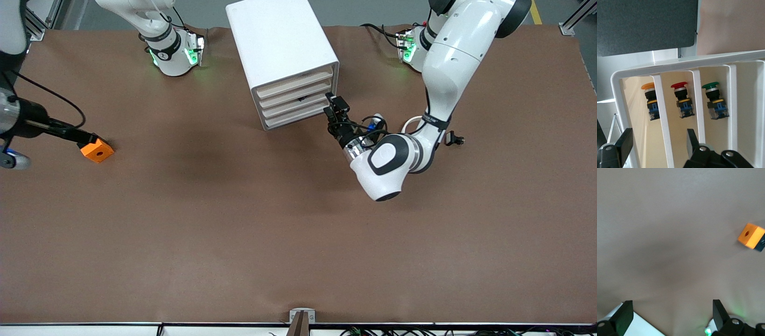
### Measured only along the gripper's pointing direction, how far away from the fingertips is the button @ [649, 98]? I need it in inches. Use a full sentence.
Depth-wise, along the approach, the button @ [649, 98] lies in front of the fingers by 5.1 inches.

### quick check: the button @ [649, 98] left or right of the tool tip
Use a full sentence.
With the gripper as reference, the button @ [649, 98] sits to the left.

